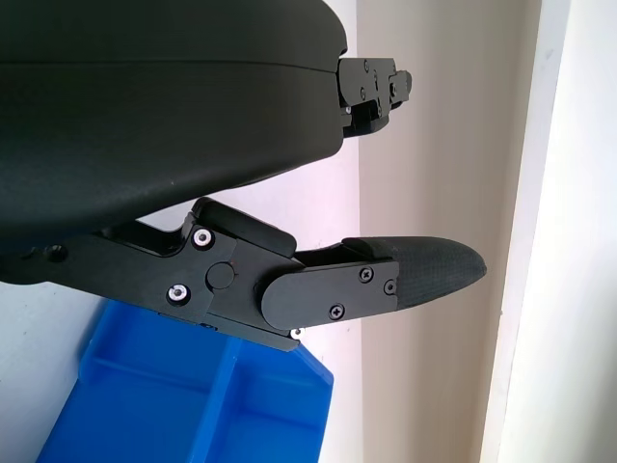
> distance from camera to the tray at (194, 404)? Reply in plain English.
I'd say 13.9 cm.
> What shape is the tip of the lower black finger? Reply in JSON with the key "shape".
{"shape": "tapered to a rounded point"}
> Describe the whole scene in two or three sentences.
Black mechanical gripper parts with visible screws and a dark, tapered fingertip reach in from the left. Below them is part of a blue plastic container with a divider, resting on a white surface. To the right is a beige strip, followed by a white edge and more pale surface.
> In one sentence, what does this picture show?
It shows a close view of a black robotic gripper above a white surface, with a blue container partly visible beneath it.
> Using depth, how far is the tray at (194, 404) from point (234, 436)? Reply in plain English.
~13.3 cm
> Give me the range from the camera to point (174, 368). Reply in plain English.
The depth is 14.7 cm.
